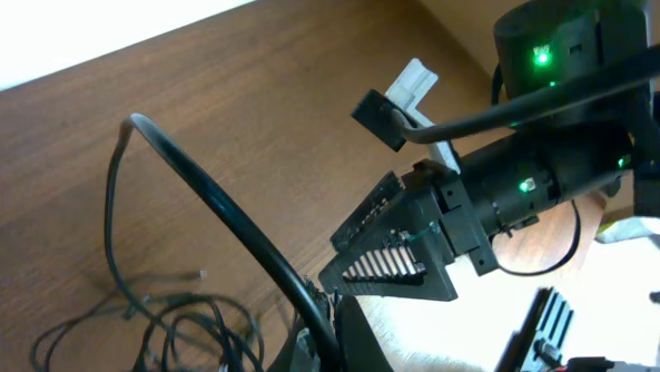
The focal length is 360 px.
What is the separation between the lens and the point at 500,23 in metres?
0.21

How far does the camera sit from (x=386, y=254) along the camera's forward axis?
0.22m

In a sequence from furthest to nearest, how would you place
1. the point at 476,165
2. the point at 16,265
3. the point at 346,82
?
1. the point at 346,82
2. the point at 16,265
3. the point at 476,165

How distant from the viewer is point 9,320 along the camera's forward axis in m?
0.36

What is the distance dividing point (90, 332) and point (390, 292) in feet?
1.13

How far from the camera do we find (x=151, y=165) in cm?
47.5

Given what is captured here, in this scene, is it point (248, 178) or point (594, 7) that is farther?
point (248, 178)

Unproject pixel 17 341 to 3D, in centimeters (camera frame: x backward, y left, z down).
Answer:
(-35.8, 30.4, 15.1)

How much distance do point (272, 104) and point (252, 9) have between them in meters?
0.20

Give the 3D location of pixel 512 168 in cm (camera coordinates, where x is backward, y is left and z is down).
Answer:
(-22.1, -11.4, -1.1)

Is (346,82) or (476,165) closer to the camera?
(476,165)

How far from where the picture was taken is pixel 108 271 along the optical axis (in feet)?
1.34

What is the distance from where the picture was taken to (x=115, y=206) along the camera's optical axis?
0.44m

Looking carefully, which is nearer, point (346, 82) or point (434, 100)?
point (346, 82)

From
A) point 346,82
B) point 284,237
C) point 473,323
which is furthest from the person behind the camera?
point 346,82

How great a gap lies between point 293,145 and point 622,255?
8.792 ft

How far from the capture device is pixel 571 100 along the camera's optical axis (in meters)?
0.12

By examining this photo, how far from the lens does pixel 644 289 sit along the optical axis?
2257mm

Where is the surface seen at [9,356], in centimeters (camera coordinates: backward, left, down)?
(-35.2, 30.6, 16.3)

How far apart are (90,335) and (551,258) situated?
2.457 feet

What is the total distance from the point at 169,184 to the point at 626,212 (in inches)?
38.11

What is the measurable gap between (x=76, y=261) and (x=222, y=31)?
41.0 cm

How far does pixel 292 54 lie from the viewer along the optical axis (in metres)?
0.65
